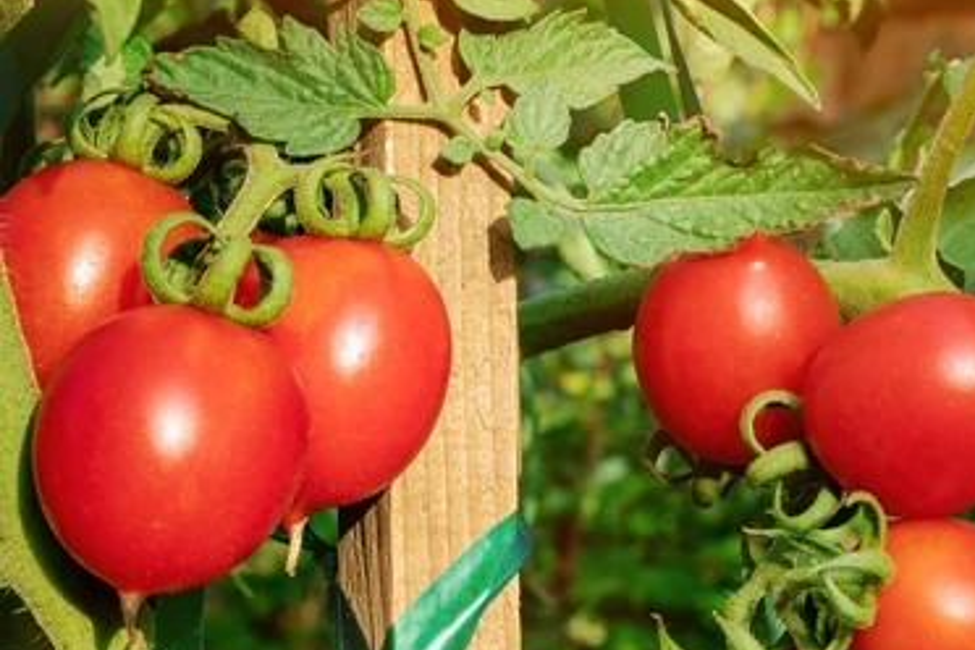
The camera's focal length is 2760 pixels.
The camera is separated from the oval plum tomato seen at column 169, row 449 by 20.3 inches.
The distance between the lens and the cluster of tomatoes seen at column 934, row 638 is 22.5 inches.
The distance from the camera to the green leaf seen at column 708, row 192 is 23.0 inches.
